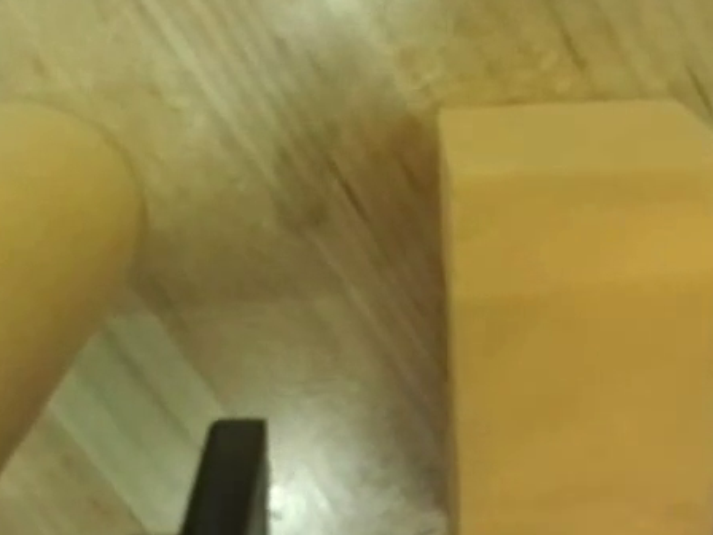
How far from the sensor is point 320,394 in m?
0.20

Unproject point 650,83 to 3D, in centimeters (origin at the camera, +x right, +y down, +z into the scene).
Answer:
(4.6, -2.9, 18.4)

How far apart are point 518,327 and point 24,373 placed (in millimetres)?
64

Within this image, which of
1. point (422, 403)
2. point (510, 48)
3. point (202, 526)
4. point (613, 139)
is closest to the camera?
point (202, 526)

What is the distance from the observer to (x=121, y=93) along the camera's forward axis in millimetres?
188

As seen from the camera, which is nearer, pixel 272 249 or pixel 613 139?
pixel 613 139

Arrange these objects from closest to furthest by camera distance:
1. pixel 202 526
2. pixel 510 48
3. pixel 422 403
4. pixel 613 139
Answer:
pixel 202 526, pixel 613 139, pixel 510 48, pixel 422 403

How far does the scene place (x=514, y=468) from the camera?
0.532 ft

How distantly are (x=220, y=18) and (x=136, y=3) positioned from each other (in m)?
0.01

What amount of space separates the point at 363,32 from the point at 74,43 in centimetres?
4.6

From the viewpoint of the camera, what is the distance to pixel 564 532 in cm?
16.6

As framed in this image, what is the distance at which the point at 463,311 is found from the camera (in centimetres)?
15.5

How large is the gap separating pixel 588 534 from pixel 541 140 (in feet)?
0.19

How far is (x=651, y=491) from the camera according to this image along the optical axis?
0.535 ft

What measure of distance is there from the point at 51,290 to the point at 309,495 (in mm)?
81

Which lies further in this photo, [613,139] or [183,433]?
[183,433]

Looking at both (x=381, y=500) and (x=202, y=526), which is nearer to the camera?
(x=202, y=526)

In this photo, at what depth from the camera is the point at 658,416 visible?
0.16 metres

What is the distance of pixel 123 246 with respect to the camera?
0.593 ft

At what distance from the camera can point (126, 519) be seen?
21.5 cm

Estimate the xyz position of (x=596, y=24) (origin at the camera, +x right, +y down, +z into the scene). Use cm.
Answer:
(3.7, -3.7, 18.1)

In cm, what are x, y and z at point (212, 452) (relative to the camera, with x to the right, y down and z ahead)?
(-1.7, 2.3, 14.1)

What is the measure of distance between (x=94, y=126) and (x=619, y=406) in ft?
0.31
